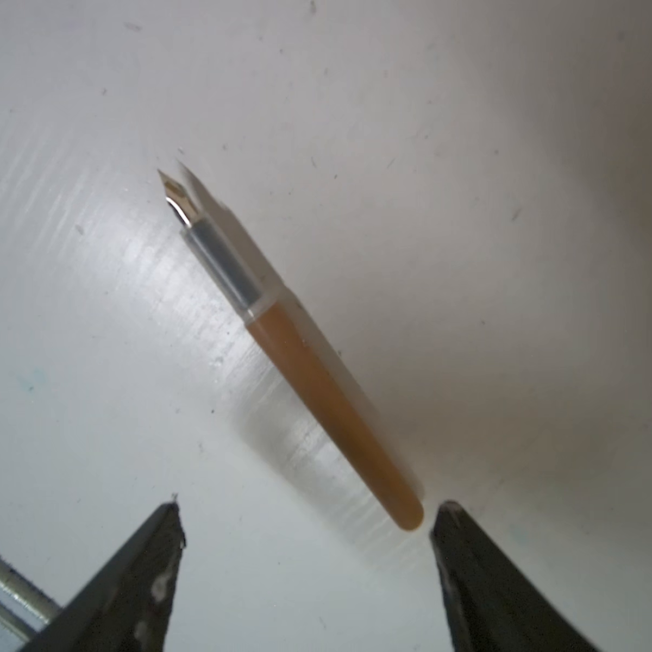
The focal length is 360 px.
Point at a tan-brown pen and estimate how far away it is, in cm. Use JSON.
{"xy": [314, 362], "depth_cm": 10.9}
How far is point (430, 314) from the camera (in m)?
0.106
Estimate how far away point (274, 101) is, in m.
0.098
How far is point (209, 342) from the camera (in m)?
0.117
